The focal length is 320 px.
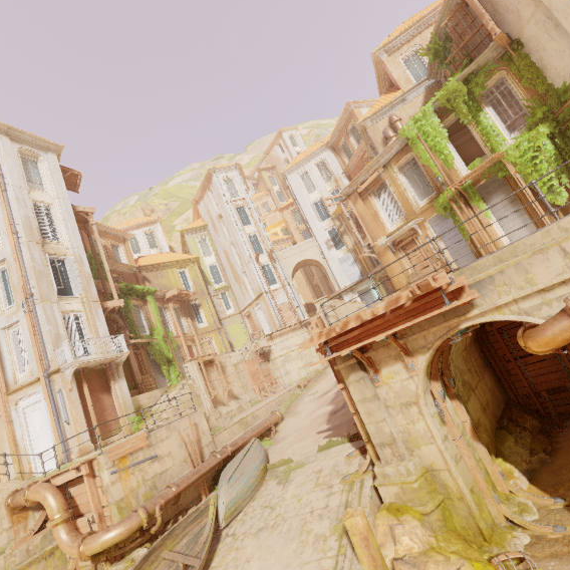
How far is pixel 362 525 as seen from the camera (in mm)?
6854

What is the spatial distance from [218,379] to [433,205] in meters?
18.1

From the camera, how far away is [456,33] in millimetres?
16206

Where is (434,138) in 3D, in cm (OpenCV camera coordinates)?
(814, -794, 1760)

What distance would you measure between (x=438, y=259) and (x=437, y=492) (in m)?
13.5

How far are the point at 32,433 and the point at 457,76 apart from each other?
27891 mm

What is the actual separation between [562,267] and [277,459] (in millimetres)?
12816

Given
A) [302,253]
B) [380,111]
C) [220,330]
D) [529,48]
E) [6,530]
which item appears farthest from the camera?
[302,253]

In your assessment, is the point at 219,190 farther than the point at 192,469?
Yes

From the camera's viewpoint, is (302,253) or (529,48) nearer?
(529,48)

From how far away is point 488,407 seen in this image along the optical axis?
1176 cm

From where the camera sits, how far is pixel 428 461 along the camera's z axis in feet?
27.6

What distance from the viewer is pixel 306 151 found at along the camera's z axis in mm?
40018

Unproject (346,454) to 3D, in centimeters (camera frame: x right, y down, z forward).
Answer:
(226, 617, 1159)

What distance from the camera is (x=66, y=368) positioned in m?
16.2

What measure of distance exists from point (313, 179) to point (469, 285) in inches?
1285

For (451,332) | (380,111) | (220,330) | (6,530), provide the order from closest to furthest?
(451,332) → (6,530) → (380,111) → (220,330)

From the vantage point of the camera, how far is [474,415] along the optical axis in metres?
10.6

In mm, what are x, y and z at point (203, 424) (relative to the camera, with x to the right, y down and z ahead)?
(-3903, 6715, 15282)

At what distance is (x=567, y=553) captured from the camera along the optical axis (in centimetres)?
694

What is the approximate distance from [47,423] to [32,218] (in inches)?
469

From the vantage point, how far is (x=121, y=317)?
82.5 feet

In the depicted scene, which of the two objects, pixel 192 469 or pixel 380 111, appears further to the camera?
pixel 380 111
